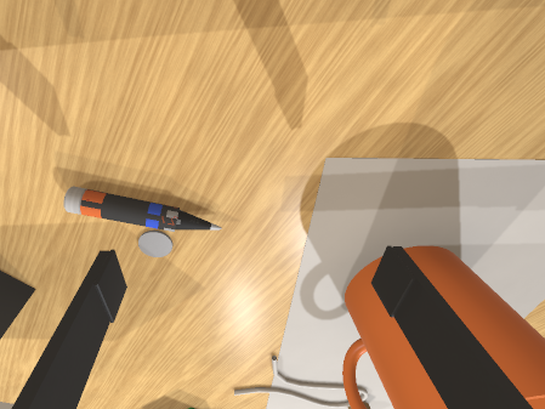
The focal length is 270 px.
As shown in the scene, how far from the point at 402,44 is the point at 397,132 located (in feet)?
0.135

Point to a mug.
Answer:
[493, 331]

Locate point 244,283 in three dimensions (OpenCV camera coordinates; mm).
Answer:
(-23, 60, 198)

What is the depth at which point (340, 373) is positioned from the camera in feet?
0.969

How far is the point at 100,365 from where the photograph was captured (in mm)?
228

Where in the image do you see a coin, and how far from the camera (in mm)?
[155,243], 162 mm

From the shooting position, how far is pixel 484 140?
6.56 inches

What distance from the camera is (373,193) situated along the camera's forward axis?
172mm

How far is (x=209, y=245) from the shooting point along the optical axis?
0.567 feet

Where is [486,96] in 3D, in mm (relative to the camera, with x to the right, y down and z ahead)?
(102, -52, 153)

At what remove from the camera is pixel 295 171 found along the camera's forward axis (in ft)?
0.509

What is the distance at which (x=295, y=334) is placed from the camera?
0.798 feet

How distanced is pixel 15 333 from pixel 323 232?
0.262 metres

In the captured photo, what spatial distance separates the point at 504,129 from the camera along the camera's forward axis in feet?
0.541

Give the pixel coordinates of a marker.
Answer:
(131, 210)
